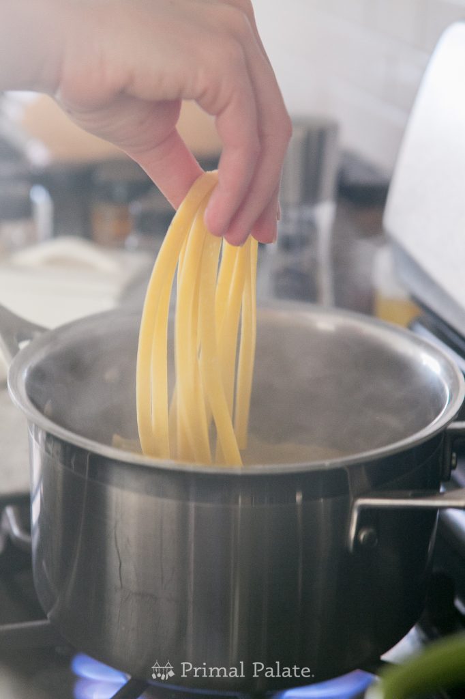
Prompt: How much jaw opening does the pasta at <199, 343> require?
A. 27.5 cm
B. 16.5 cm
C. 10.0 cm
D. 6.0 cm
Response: D.

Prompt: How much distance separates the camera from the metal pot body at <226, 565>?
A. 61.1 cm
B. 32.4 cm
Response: A.

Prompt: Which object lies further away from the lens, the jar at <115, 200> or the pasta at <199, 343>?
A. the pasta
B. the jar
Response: B.

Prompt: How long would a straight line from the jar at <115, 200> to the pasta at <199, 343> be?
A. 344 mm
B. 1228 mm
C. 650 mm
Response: C.

